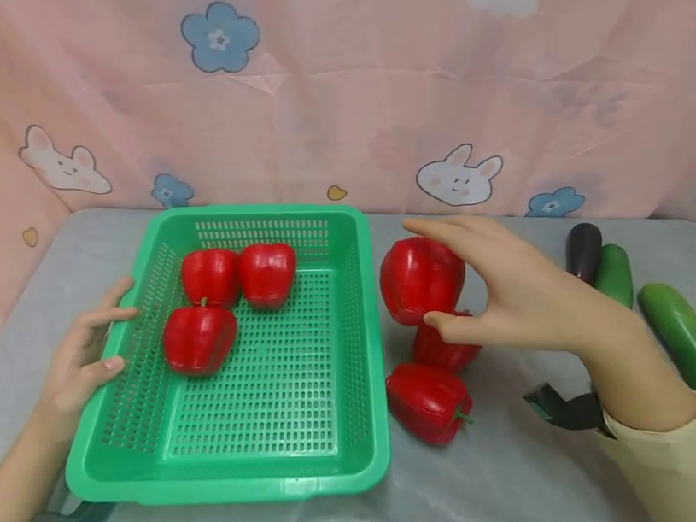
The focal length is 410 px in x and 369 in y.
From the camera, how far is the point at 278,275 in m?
0.503

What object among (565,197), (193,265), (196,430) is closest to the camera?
(196,430)

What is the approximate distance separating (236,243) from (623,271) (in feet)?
1.702

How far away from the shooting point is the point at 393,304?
1.217 ft

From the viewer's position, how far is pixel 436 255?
0.363 m

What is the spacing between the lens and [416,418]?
41.3cm

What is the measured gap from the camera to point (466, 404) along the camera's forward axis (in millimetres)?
436

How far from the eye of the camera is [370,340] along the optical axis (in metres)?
0.408

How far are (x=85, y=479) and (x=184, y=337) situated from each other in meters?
0.160

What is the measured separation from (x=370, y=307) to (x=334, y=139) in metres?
0.280

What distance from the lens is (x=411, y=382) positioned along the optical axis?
1.431 feet

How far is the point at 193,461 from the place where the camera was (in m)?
0.423

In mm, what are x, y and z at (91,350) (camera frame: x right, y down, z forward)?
(-262, 101, 418)

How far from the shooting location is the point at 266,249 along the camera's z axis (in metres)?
0.509

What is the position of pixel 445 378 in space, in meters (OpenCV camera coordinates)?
(0.104, 0.139, 0.440)

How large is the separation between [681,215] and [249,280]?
26.81 inches

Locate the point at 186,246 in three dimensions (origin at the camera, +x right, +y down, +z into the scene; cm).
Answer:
(-20.9, -2.1, 53.0)

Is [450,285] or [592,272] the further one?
[592,272]

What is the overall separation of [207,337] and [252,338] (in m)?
0.077

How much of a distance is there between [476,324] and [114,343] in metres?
0.345

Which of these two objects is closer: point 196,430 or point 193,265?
point 196,430

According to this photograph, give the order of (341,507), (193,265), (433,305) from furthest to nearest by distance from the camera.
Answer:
(193,265) → (341,507) → (433,305)

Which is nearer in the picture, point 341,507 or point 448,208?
point 341,507
